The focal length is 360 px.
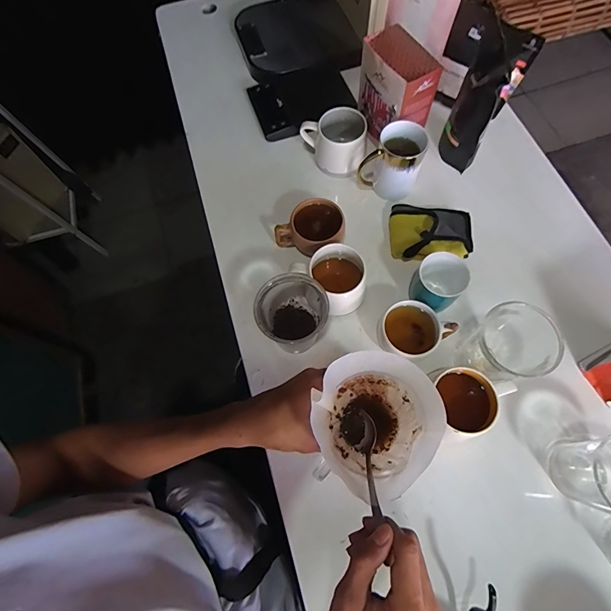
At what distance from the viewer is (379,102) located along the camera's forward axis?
0.569 m

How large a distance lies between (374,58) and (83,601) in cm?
67.5

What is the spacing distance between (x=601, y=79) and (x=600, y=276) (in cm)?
177.4

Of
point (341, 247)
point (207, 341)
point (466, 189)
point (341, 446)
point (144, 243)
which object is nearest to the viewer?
point (341, 446)

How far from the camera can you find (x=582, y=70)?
1.651 metres

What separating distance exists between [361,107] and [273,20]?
0.309 metres

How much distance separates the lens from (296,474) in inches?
18.18

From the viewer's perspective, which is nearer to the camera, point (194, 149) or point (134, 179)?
point (194, 149)

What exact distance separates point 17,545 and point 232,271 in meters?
0.399

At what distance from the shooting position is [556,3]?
1.397 metres

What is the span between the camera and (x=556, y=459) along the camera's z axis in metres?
0.454

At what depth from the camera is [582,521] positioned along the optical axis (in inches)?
17.15

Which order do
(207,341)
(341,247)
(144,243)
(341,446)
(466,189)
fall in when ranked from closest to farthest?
(341,446) → (341,247) → (466,189) → (144,243) → (207,341)

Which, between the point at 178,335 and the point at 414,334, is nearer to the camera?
the point at 414,334

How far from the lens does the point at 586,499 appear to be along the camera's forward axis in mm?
437

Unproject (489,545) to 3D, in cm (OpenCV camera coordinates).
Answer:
(22.2, 29.0, 43.5)

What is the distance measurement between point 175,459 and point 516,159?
68.2cm

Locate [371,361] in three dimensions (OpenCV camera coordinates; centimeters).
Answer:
(6.2, 5.2, 33.7)

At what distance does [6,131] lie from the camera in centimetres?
118.1

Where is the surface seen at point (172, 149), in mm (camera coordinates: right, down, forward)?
(-587, -687, 1588)

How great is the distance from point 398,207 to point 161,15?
69.1cm

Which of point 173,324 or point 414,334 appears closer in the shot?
point 414,334

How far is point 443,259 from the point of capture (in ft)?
1.576
